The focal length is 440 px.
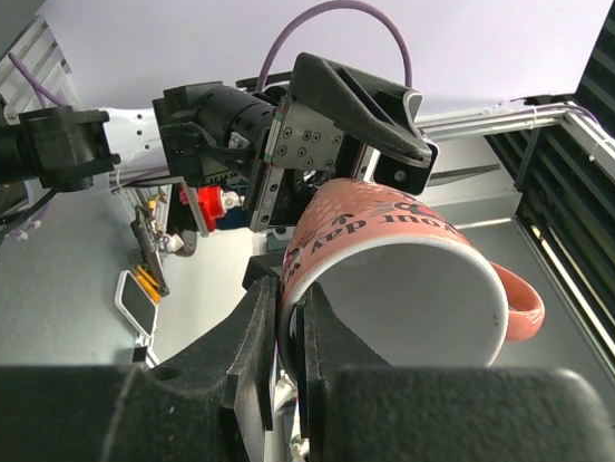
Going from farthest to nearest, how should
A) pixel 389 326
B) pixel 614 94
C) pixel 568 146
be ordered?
pixel 568 146, pixel 614 94, pixel 389 326

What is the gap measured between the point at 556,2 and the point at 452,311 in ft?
2.666

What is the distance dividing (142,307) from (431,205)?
267.2 centimetres

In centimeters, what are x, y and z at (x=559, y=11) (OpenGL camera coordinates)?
(43.9, 38.0, -75.2)

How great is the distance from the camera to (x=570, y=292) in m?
2.813

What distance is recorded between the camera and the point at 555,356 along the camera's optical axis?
8.628 ft

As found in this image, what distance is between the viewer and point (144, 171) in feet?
2.788

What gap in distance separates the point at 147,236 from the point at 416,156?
2.661ft

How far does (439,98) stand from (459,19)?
14.9 cm

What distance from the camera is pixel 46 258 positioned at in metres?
0.593

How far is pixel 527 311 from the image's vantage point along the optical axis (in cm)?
15.9

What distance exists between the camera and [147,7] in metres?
0.686

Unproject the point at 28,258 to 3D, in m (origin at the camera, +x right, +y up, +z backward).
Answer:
(-0.357, -0.035, -0.554)

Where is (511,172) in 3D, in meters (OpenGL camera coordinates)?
(1.542, 0.440, -3.274)

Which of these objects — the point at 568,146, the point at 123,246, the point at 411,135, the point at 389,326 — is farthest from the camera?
the point at 568,146

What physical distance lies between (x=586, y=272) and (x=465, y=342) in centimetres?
310.3

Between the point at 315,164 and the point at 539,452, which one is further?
the point at 315,164

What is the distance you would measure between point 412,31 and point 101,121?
1.794ft

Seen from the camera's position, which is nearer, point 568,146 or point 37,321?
point 37,321

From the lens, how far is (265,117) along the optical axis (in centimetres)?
28.3

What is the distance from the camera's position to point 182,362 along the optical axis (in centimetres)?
7.8

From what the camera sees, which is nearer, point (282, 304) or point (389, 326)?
point (282, 304)

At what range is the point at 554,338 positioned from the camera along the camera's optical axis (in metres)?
2.699
